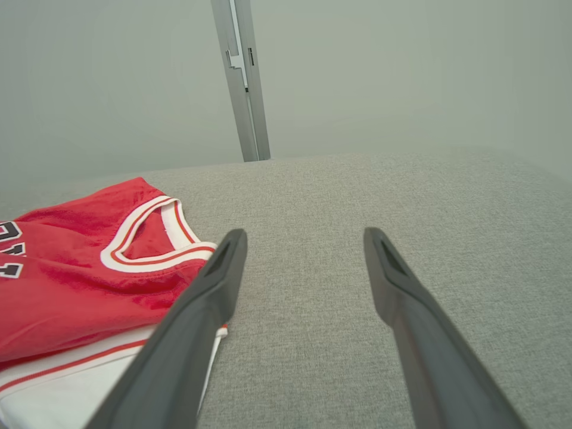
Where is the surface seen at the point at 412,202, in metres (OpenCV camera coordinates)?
(0.137, -0.013, 0.315)

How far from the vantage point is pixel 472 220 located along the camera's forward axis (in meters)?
0.28

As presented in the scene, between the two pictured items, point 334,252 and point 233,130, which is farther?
point 233,130

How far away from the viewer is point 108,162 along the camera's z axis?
73.2 cm

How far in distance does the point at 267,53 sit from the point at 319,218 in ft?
1.53

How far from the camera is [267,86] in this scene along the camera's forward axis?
25.48 inches

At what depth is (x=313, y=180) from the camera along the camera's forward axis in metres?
0.37

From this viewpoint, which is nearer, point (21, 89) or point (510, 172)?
point (510, 172)

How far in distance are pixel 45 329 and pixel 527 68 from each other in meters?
0.90

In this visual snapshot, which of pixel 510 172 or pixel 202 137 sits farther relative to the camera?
pixel 202 137

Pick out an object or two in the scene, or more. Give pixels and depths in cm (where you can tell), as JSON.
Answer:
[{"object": "jersey collar", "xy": [151, 244]}, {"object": "metal post", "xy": [237, 78], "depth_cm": 63.2}]

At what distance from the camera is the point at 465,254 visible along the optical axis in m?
0.25

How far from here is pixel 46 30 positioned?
1.848 feet

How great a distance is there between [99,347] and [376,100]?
0.67 m

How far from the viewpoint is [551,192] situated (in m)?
0.32

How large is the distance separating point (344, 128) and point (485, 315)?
573 millimetres

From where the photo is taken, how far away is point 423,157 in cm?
40.8

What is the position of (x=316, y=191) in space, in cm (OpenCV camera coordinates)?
(3.6, -2.7, 34.8)
